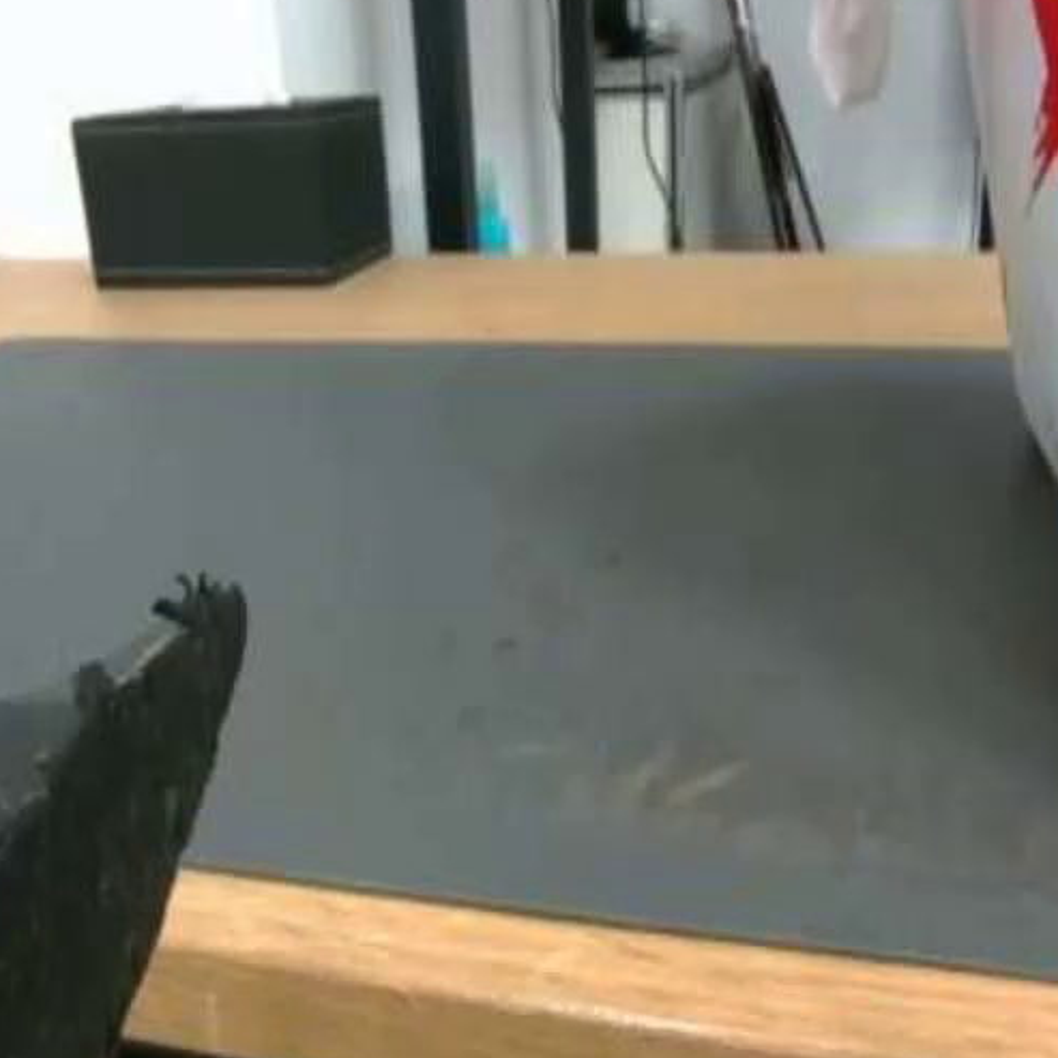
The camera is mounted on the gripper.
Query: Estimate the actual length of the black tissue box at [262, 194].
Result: Around 22.5 centimetres
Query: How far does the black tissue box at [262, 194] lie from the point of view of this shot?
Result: Around 76.2 centimetres
